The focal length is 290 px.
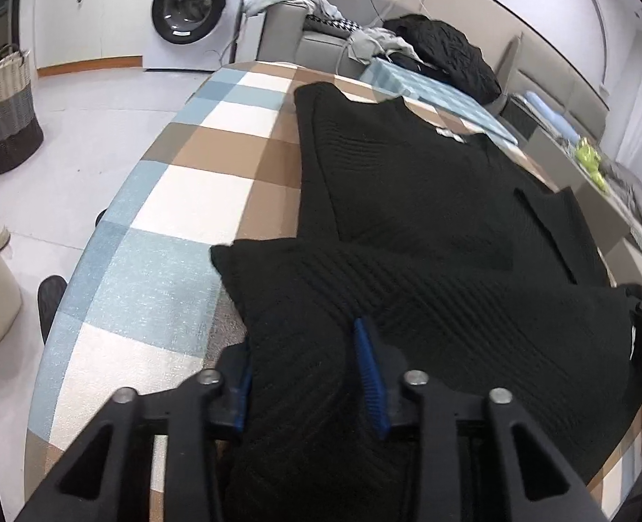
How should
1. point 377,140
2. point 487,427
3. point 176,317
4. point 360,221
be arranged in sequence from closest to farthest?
point 487,427, point 176,317, point 360,221, point 377,140

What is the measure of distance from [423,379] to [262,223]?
0.146m

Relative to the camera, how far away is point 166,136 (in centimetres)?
22.7

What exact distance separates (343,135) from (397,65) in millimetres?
1505

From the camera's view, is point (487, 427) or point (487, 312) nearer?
point (487, 427)

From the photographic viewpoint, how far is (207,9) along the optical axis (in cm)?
122.8

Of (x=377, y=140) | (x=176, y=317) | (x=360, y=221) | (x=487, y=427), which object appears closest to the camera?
(x=487, y=427)

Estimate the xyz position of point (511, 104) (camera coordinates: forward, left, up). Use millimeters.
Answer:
(2193, -1983, 1564)

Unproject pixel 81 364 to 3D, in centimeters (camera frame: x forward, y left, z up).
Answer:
(10.1, 11.8, -5.4)

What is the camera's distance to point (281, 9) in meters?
1.143

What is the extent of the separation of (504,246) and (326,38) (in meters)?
1.763

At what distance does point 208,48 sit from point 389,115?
6.156ft

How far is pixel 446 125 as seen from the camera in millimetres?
445

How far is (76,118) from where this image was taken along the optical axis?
100.8 cm

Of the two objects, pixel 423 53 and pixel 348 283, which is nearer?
pixel 348 283

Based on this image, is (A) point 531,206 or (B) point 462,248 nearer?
(B) point 462,248

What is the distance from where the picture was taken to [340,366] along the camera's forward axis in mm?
111

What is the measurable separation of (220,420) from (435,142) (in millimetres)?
361

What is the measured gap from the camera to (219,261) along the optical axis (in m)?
0.141

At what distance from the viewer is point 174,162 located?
20.6 cm

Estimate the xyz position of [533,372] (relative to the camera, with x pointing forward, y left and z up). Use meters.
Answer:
(0.147, -0.145, -0.077)

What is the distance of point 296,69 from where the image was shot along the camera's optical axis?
0.430 m

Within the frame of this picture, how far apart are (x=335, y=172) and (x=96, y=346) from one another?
197mm
